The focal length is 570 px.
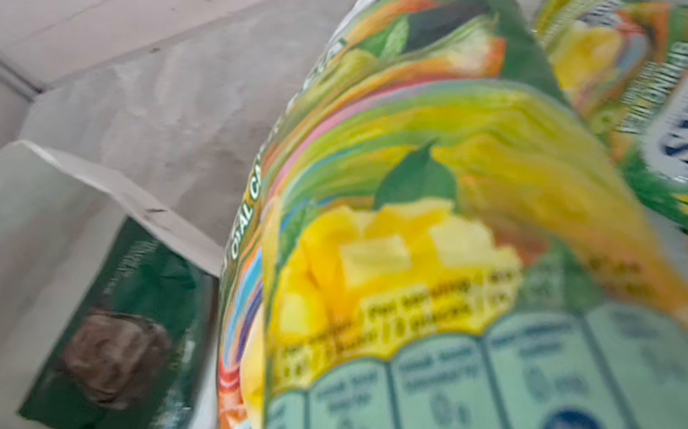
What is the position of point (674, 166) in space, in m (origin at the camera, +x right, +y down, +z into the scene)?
(0.186, -0.027, 0.337)

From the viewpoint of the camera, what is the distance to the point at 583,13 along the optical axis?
1.300ft

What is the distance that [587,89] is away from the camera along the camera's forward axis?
37.2 centimetres

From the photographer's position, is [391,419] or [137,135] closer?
[391,419]

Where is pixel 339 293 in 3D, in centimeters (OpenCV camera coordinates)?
(-0.1, 1.0, 8.4)

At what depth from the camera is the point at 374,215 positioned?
90 mm

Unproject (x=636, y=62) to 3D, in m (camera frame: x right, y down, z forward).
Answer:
(0.185, -0.092, 0.369)

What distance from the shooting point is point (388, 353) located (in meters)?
0.076

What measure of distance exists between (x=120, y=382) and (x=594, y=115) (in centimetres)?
38.1

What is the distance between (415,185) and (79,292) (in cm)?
43.6

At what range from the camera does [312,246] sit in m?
0.092

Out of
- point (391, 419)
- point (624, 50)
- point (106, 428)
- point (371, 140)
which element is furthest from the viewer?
point (106, 428)

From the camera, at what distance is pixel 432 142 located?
98 mm

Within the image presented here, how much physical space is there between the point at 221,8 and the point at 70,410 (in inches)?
18.88

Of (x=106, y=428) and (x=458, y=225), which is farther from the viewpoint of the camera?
(x=106, y=428)

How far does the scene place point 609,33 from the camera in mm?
381

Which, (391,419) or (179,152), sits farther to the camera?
(179,152)

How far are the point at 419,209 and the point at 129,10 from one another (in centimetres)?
76.3

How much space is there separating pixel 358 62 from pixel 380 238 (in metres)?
0.051

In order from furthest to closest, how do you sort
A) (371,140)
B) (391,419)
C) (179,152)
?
1. (179,152)
2. (371,140)
3. (391,419)

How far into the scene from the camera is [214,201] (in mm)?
545

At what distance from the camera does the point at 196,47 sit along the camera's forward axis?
0.690m

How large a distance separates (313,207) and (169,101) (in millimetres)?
619
